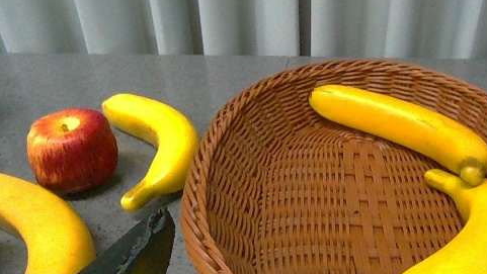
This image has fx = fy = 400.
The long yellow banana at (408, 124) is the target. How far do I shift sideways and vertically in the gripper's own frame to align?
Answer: Right by 9.5 centimeters and down by 10.9 centimeters
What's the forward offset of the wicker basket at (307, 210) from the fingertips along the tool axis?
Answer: 16.0 centimeters
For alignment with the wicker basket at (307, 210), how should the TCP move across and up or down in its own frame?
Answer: Right by 0.4 centimeters and down by 14.3 centimeters
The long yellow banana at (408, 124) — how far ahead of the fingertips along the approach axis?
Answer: 23.3 centimeters
